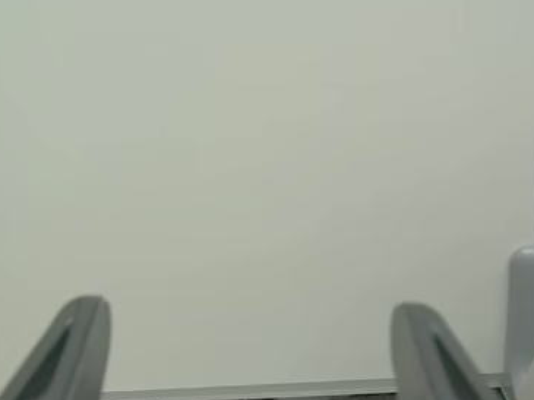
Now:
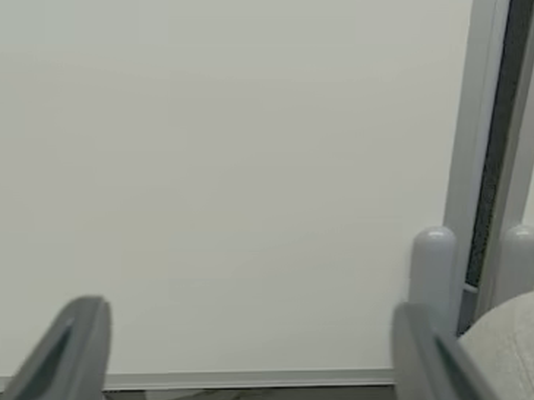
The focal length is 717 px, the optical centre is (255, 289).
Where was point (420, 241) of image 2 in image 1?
[515, 259]
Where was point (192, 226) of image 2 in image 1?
[317, 254]
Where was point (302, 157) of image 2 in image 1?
[408, 192]
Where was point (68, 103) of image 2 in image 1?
[215, 160]
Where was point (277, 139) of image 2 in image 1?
[387, 178]
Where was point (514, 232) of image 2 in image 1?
out of view
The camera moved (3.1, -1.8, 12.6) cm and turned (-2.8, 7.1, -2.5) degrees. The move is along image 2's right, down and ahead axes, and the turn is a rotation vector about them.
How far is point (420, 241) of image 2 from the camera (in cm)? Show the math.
Match in image 1: (515, 259)
Lens distortion: small
With the camera's turn undone = (515, 259) rotated by (2.8, -7.1, 2.5) degrees = (421, 235)
Shift in y = 235 − 241 = -6 px, too small to triangulate
Depth ≈ 66.5 cm
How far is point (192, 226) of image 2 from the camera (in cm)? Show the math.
Match in image 1: (317, 254)
Lens distortion: small
With the camera's turn undone = (317, 254) rotated by (2.8, -7.1, 2.5) degrees = (230, 220)
Shift in x = 230 − 192 = 38 px
Pixels from centre = 230 − 255 = -25 px
Depth = (focal length × move right − pixels from centre × move ahead) ÷ shift = (717 × 3.1 − (-25) × 12.6) ÷ 38 = (2222.7 − (-315)) ÷ 38 = 2537.7 ÷ 38 = 66.8 cm
